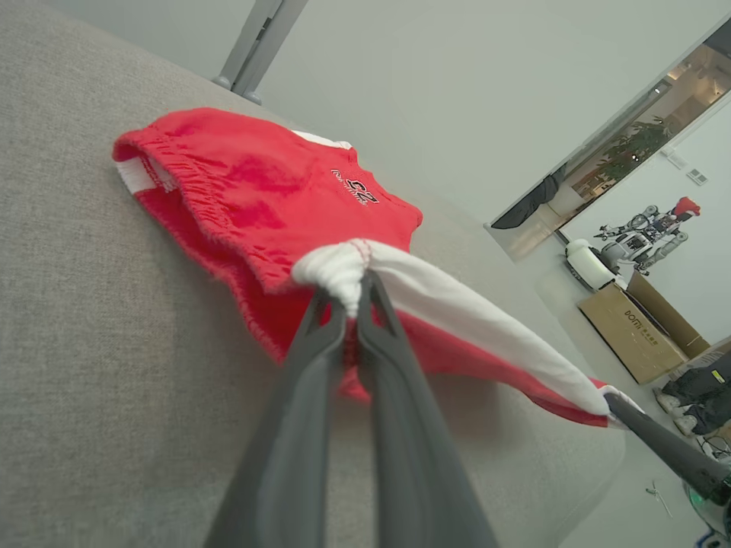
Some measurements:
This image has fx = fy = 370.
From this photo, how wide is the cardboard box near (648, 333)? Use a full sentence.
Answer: The span of the cardboard box near (648, 333) from edge to edge is 63.8 centimeters.
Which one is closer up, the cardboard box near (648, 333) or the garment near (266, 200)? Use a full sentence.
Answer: Of the cardboard box near (648, 333) and the garment near (266, 200), nearest the camera position is the garment.
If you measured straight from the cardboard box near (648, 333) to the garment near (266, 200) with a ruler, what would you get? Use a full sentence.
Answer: As the crow flies, the cardboard box near (648, 333) to the garment near (266, 200) is 296.3 centimeters.
